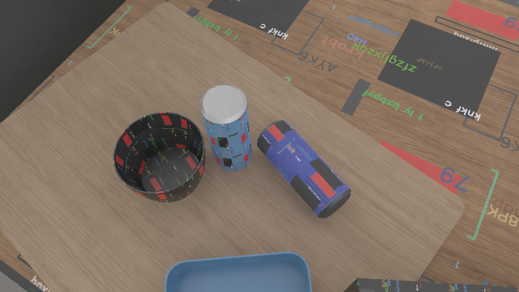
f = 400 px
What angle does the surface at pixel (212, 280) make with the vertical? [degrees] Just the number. 90
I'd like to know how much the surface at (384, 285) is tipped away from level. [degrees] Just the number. 0
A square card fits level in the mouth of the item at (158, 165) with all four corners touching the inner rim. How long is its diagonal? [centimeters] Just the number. 11
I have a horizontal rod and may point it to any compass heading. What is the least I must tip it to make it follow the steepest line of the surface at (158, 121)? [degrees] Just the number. 84
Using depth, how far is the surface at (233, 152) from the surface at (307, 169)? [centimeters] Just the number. 9
